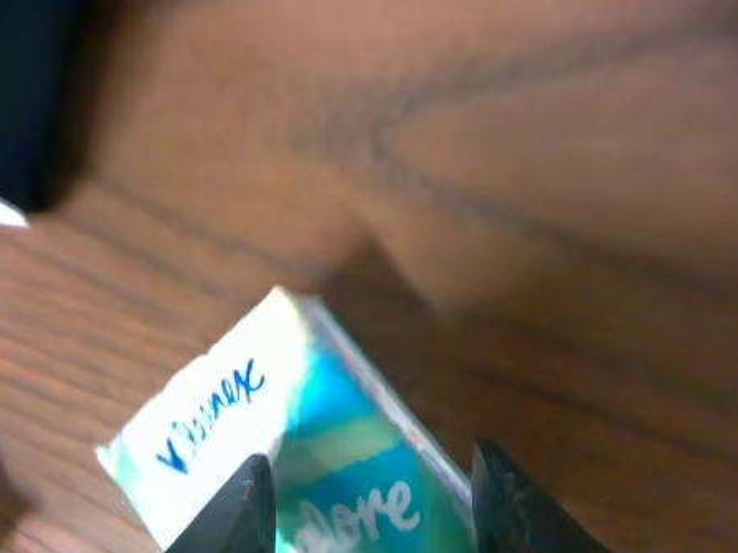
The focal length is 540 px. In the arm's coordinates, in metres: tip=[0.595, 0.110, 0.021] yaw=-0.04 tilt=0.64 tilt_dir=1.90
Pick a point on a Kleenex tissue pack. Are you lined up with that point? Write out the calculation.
Kleenex tissue pack: pixel (355, 552)
Where the gripper would land if it went straight down: (384, 470)
Offset right in the image ≈ -0.001 m
Offset up in the image ≈ -0.012 m
Image right, in the arm's axes = (cos(yaw), sin(yaw)) = (cos(-0.04), sin(-0.04)) = (0.999, -0.040)
Image up, in the arm's axes = (-sin(yaw), cos(yaw)) = (0.040, 0.999)
Move = offset right · image right + offset up · image up = -0.001 · (0.999, -0.040) + (-0.012) · (0.040, 0.999) = (-0.001, -0.012) m
New position = tip + move = (0.595, 0.110) + (-0.001, -0.012) = (0.594, 0.098) m
Length of the move = √((-0.001)² + (-0.012)²) = 0.012 m
Lined up (within 0.02 m)? 0.012 < 0.02, so yes
